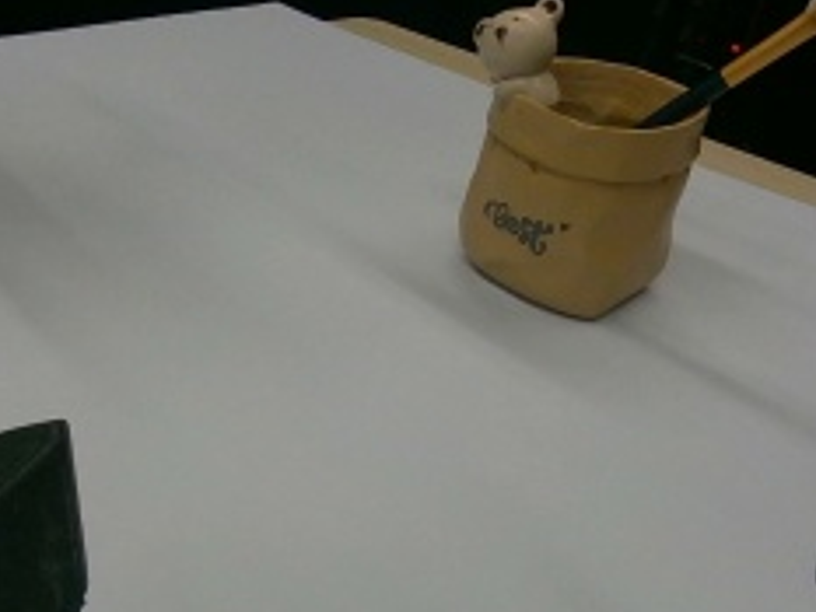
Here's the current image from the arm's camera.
- To pick up the tan wooden cup, how wide is it across? Answer in centimetres.
- The tan wooden cup: about 7.4 cm.
- Estimate depth: the tan wooden cup. Answer in centimetres.
- 26.3 cm, roughly.
